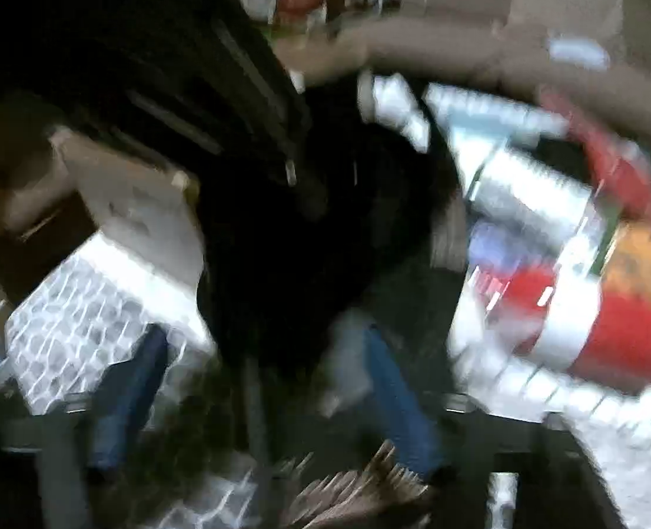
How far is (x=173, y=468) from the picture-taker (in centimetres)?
21.5

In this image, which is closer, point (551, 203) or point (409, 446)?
point (409, 446)

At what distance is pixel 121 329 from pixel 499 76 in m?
1.136

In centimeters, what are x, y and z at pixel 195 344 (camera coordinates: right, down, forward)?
(-11.0, 7.0, 29.2)

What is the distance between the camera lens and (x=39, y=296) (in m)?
0.346

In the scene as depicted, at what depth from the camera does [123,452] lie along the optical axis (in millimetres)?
62

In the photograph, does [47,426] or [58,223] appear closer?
[47,426]

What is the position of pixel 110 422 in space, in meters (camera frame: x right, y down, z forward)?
(-0.047, 0.037, 0.066)

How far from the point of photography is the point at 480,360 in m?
0.259

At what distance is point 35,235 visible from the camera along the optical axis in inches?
28.93

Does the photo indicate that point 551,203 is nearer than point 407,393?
No

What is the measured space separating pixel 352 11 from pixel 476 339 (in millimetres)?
1419

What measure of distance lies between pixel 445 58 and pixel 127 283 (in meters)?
1.110

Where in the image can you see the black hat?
[315,235]

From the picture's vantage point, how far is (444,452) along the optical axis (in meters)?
0.065

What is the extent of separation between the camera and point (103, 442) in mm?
61

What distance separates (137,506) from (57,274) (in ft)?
1.051

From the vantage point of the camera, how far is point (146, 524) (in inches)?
7.27
